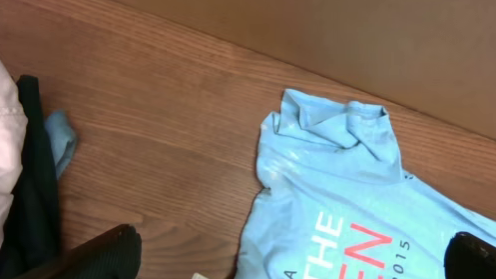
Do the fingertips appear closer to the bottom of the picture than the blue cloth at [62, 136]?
yes
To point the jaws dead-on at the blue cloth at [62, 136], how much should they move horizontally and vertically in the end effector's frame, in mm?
244 millimeters left and 83 millimeters down
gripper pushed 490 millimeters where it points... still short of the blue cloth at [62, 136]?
no
